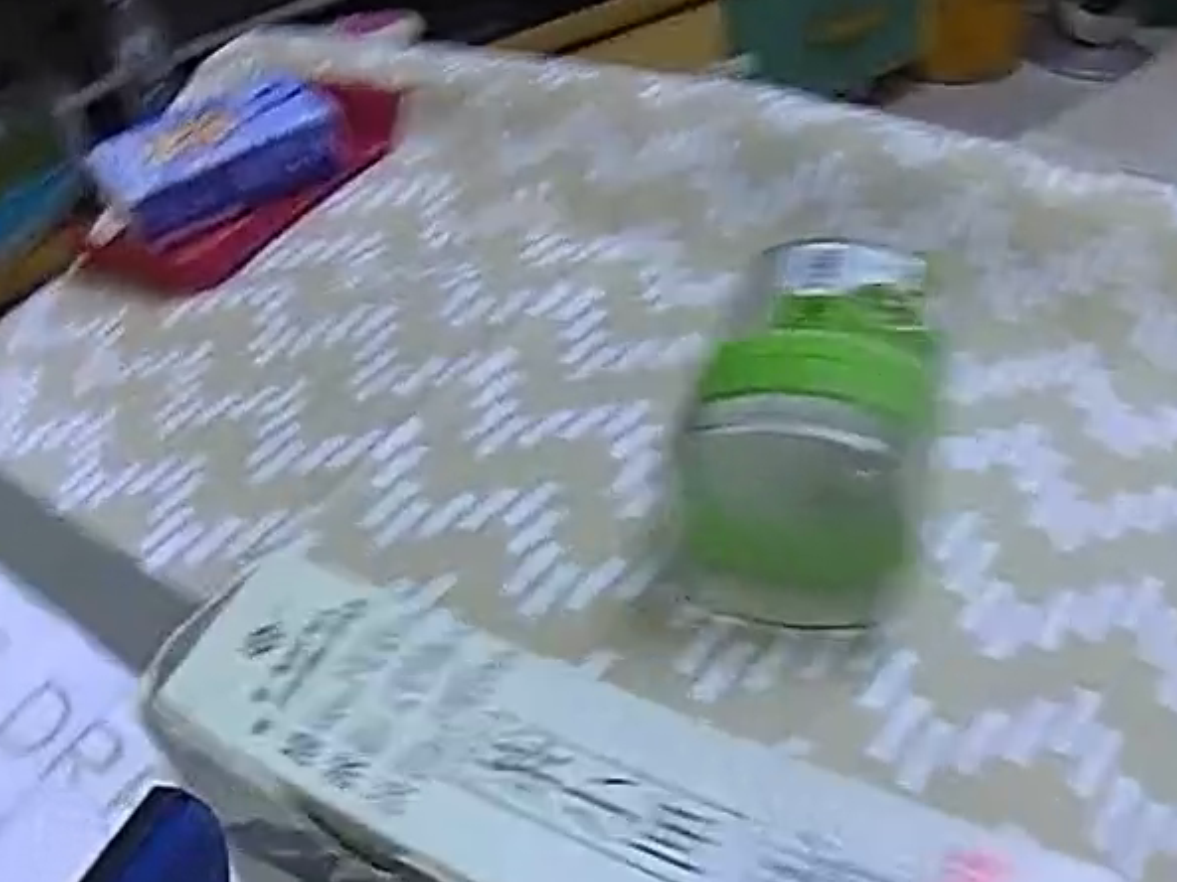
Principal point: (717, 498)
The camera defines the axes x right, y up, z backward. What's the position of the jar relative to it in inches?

[0.7, 0.2, -8.5]

